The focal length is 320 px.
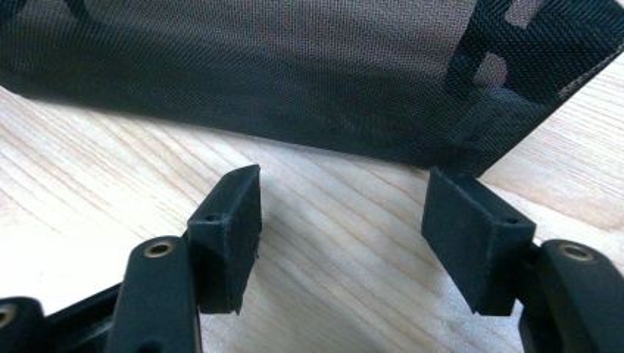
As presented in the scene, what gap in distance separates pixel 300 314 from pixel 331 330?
10mm

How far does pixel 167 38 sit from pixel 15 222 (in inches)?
3.33

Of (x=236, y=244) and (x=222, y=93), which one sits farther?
(x=222, y=93)

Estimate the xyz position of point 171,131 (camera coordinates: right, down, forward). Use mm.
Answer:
(-56, -18, 129)

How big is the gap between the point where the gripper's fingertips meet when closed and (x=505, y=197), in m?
0.06

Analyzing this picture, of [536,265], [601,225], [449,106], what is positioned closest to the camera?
[536,265]

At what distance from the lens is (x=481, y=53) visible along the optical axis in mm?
73

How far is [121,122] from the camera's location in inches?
5.15

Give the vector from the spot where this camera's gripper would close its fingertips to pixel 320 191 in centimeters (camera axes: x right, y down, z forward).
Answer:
(-0.6, -0.1, 0.2)

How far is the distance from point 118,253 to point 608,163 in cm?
17.8

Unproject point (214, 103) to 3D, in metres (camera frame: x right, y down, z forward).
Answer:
(-0.033, -0.025, 0.110)

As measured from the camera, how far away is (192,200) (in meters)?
0.11

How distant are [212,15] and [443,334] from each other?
4.25 inches

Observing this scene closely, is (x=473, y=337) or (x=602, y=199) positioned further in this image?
(x=602, y=199)

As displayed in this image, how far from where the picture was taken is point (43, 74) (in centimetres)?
11.7

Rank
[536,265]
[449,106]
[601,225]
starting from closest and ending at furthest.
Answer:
[536,265], [449,106], [601,225]

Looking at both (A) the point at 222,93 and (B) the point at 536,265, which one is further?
(A) the point at 222,93

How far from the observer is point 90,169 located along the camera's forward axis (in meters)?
0.12

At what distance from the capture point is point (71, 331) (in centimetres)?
5.9

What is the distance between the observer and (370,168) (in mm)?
119

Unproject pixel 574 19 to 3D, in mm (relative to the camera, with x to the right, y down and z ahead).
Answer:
(53, -31, 64)

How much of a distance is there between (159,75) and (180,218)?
4.8 cm

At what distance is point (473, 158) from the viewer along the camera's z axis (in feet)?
0.29

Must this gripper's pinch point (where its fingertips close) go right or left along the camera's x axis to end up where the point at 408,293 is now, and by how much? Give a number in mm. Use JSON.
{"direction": "right", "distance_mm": 21}

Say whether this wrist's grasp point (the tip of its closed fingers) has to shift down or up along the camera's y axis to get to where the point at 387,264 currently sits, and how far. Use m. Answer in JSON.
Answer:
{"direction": "down", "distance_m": 0.022}

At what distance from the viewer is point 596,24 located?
6.3cm
